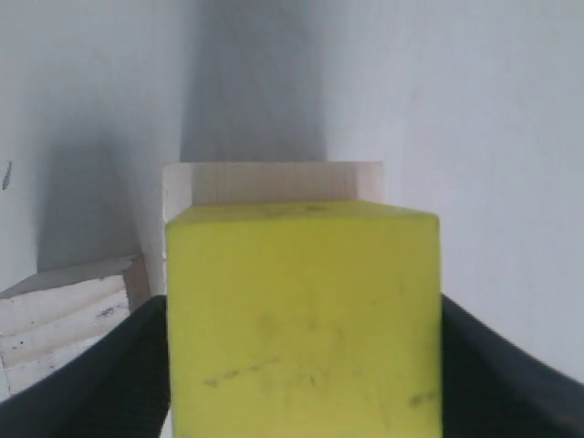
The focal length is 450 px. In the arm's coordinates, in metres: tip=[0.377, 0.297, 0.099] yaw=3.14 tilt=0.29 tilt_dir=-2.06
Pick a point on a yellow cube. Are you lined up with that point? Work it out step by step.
Yellow cube: at (305, 305)
Spot straight below the gripper: (296, 327)
Gap right in the image ~ -0.004 m
Gap up in the image ~ 0.016 m
Image right, in the arm's axes = (cos(yaw), sin(yaw)) = (cos(3.14), sin(3.14)) = (-1.000, 0.002)
Image up, in the arm's axes = (-sin(yaw), cos(yaw)) = (-0.002, -1.000)
Move = gap right * image right + gap up * image up = -0.004 * (-1.000, 0.002) + 0.016 * (-0.002, -1.000) = (0.004, -0.016) m
New position = tip + move = (0.377, 0.297) + (0.004, -0.016) = (0.381, 0.281) m
Length of the move = sqrt(0.004**2 + (-0.016)**2) = 0.016 m
Lined up (within 0.02 m)? 0.016 < 0.02, so yes
